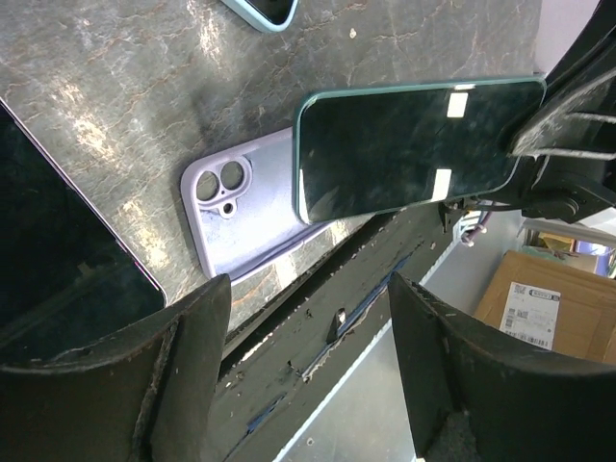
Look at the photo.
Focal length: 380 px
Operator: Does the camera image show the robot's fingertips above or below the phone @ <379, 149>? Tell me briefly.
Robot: The robot's fingertips appear below the phone @ <379, 149> in the camera image.
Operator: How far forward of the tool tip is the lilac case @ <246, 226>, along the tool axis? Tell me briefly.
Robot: 6.9 cm from the fingertips.
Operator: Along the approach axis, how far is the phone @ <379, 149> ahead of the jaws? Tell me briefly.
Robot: Estimated 7.0 cm.
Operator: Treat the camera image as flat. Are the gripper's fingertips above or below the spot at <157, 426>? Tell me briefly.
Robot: The gripper's fingertips appear above the spot at <157, 426> in the camera image.
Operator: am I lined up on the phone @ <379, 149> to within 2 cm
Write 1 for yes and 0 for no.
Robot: 0
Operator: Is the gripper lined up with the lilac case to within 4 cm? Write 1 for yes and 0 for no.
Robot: 0
